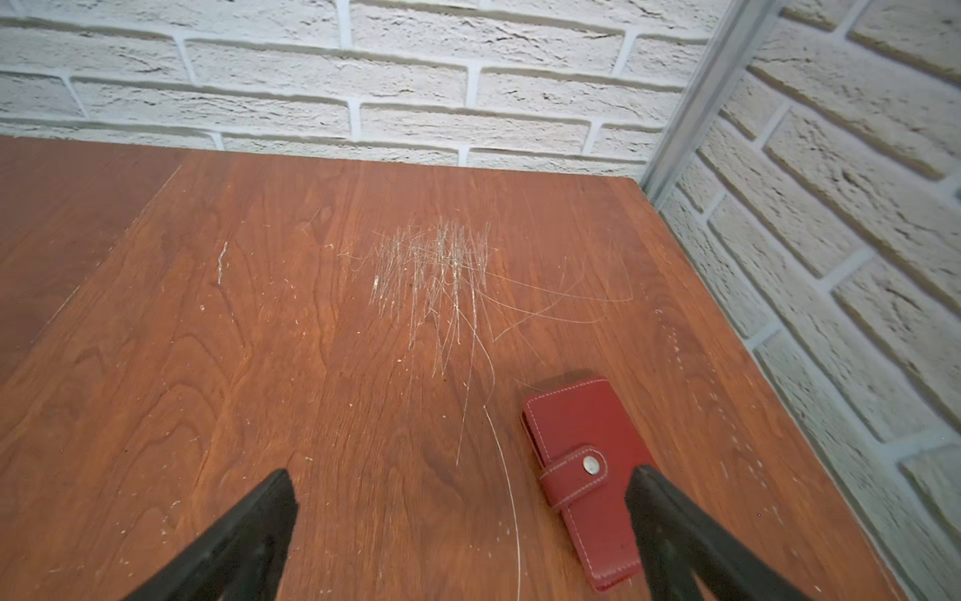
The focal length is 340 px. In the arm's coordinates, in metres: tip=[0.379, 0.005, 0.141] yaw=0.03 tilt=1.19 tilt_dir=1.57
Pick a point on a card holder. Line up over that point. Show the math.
Card holder: pixel (586, 457)
Going straight down, the gripper lands at: (439, 551)
Offset right in the picture ≈ 0.092 m
Offset up in the picture ≈ 0.044 m
Picture right, in the arm's axes = (cos(yaw), sin(yaw)) = (cos(0.03), sin(0.03)) = (1.000, 0.030)
Picture up, in the arm's axes = (-sin(yaw), cos(yaw)) = (-0.030, 1.000)
Move = offset right × picture right + offset up × picture up = 0.092 × (1.000, 0.030) + 0.044 × (-0.030, 1.000) = (0.091, 0.047) m
Goal = tip + move = (0.379, 0.005) + (0.091, 0.047) = (0.470, 0.052) m
Length of the move = √(0.091² + 0.047²) = 0.102 m
Lined up before the move (within 0.02 m)? 0.102 ≥ 0.02, so no
